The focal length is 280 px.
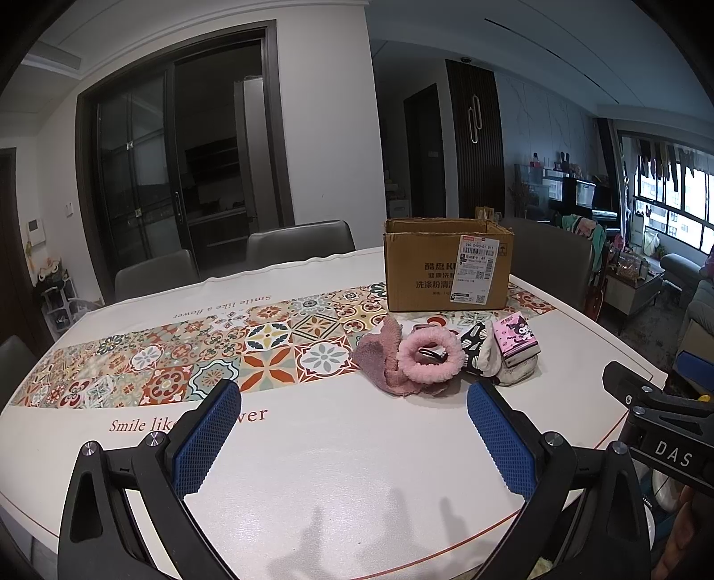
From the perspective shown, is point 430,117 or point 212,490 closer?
point 212,490

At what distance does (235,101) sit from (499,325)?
6.617 ft

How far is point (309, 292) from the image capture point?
0.643 metres

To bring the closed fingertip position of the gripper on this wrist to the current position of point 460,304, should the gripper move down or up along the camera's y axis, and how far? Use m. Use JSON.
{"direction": "up", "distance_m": 0.033}

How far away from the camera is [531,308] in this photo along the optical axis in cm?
47.0

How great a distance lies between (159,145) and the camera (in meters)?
1.229

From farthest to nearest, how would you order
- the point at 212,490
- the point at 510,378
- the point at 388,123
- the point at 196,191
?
1. the point at 388,123
2. the point at 196,191
3. the point at 510,378
4. the point at 212,490

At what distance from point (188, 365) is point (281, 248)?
1.853 ft

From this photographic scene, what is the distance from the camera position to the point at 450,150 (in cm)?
244.1

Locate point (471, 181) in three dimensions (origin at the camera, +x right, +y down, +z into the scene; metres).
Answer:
(1.240, -1.286, 2.491)

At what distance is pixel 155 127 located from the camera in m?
1.165

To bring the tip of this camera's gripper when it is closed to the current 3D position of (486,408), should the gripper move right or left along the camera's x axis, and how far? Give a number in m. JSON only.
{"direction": "right", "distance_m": 0.051}

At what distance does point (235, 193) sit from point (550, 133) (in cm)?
434.1

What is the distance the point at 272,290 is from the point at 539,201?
11.318 feet

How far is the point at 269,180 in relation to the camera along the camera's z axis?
5.032 feet

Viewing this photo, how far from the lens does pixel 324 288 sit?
2.123 feet

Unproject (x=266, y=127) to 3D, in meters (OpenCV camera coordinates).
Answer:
(-0.540, -1.087, 1.376)

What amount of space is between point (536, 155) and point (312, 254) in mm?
3261

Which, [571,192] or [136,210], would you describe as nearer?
[136,210]

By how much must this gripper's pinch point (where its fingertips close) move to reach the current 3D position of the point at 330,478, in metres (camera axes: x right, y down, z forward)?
(-0.022, 0.135, 0.097)

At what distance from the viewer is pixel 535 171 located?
8.194 feet

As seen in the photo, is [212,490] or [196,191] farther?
[196,191]

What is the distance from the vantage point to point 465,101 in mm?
2097

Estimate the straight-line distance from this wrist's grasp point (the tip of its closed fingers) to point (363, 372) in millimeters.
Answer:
246

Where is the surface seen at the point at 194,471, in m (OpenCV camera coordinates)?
(-0.051, 0.053, 0.065)

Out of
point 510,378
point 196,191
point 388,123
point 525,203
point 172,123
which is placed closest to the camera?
point 510,378

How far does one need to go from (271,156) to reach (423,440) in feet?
5.436
